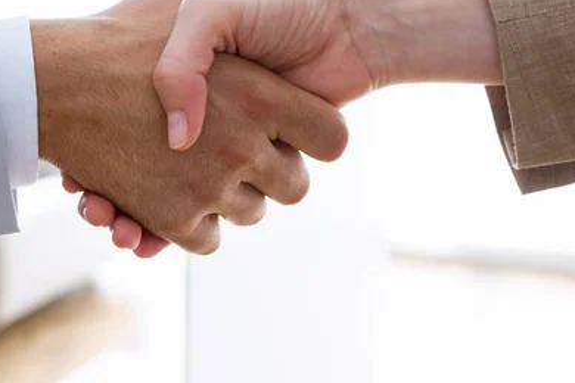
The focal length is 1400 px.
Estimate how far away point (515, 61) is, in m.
0.63
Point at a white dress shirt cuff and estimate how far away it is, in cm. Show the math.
Pixel: (15, 93)
Edges: (5, 19), (25, 184)
Span in the image = sqrt((25 - 5)^2 + (184 - 19)^2) = 166 px
Physical span: about 7.0 cm
Depth = focal length * physical span / span in the image = 1400 * 7.0 / 166 = 59.0 cm
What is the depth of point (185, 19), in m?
0.66
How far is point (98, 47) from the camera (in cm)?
63.6
